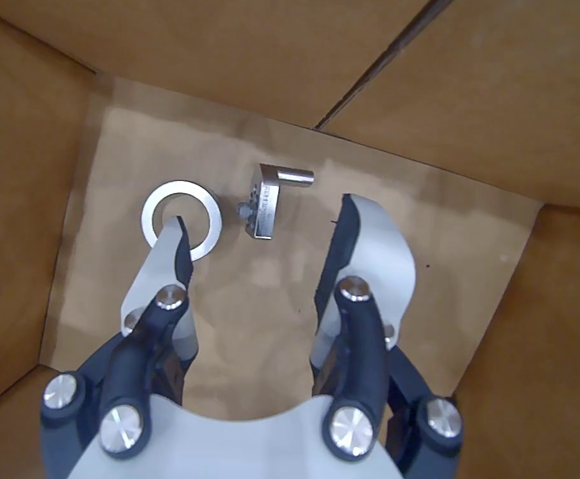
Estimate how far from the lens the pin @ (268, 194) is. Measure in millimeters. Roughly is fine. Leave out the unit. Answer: 167
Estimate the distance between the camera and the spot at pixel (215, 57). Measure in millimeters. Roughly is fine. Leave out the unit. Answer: 98
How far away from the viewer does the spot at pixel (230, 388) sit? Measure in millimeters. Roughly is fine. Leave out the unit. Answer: 212
